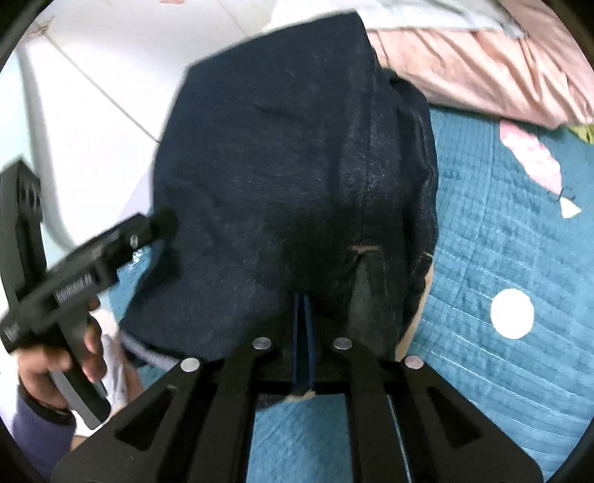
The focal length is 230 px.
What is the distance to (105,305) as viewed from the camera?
421 millimetres

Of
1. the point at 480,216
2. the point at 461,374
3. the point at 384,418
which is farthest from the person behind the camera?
the point at 480,216

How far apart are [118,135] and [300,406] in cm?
58.3

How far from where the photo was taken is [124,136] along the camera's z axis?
1.201ft

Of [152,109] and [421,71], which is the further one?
[152,109]

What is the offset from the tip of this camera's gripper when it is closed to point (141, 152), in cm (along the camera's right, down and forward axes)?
(-36.1, -24.5, 28.3)

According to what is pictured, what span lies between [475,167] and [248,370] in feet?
0.72

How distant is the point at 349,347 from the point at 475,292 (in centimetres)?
11.3

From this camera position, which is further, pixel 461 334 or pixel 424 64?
pixel 424 64

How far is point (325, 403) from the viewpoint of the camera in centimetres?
13.3

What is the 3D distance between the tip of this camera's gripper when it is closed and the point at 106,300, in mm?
570

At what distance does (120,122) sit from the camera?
0.34 m

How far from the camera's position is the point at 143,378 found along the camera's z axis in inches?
9.50

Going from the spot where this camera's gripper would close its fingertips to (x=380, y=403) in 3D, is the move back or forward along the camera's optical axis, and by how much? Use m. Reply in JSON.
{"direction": "back", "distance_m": 0.085}

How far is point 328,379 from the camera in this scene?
0.06 m

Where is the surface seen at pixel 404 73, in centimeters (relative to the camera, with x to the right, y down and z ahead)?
(12.6, -19.6, 19.0)

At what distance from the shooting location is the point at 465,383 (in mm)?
94

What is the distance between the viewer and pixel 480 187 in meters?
0.14

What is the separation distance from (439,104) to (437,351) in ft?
0.85

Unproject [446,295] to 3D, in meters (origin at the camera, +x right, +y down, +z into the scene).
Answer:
(0.101, 0.036, 0.128)

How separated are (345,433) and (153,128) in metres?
0.62

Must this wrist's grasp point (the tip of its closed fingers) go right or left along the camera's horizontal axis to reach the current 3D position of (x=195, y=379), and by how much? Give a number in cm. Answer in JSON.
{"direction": "left", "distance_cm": 3.1}

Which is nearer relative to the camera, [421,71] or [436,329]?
[436,329]

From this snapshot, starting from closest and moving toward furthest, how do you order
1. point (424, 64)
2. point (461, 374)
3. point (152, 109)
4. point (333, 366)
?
point (333, 366) → point (461, 374) → point (424, 64) → point (152, 109)

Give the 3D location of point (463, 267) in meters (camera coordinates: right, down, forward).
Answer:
(0.116, 0.018, 0.128)

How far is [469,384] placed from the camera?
93 millimetres
